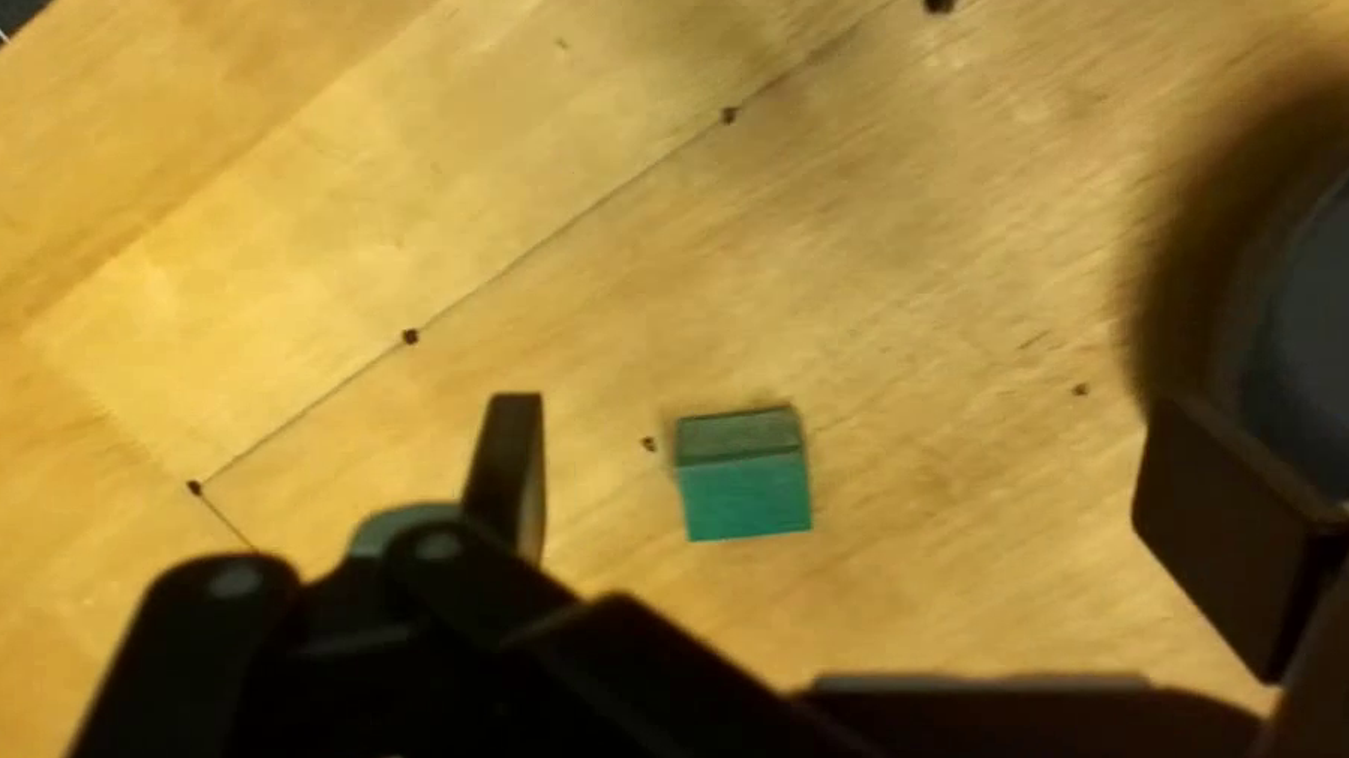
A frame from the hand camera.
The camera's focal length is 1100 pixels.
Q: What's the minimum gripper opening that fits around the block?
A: 4.3 cm.
